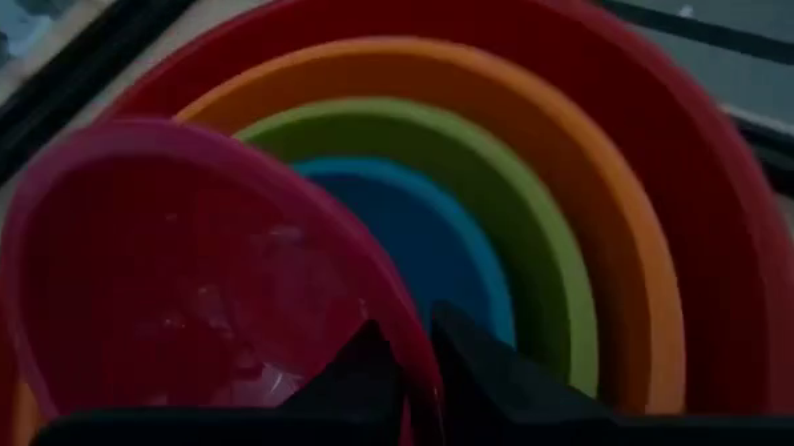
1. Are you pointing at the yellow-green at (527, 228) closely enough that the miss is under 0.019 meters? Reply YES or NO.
NO.
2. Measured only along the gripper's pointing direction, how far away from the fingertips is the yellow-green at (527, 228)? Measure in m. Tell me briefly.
About 0.051 meters along the axis.
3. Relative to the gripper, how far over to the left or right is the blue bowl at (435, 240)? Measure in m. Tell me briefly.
Something like 0.016 meters right.
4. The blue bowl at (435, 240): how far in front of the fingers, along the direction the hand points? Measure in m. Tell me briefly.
Around 0.070 meters to go.
